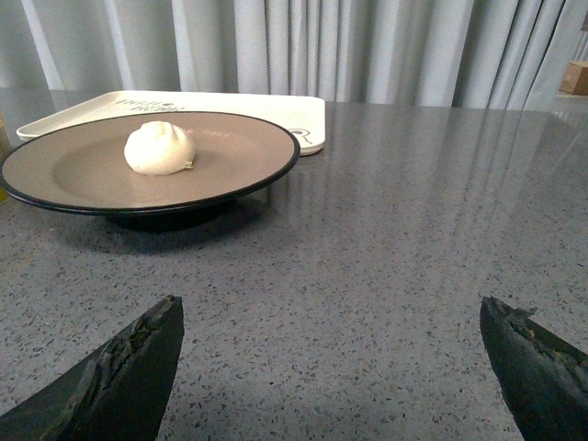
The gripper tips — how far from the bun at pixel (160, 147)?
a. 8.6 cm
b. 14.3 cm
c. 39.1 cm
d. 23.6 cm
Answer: d
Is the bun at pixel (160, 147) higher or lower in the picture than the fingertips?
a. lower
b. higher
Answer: b
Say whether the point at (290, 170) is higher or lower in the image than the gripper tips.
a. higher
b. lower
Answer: a
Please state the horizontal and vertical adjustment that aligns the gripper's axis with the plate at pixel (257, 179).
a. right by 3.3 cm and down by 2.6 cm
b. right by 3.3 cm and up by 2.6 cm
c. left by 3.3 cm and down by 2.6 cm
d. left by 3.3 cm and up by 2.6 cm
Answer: c
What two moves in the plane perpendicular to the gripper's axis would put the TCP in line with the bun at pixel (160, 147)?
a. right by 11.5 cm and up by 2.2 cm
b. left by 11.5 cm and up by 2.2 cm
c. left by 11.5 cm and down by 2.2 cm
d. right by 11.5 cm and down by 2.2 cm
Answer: c
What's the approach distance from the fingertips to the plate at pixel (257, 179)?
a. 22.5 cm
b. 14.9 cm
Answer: b
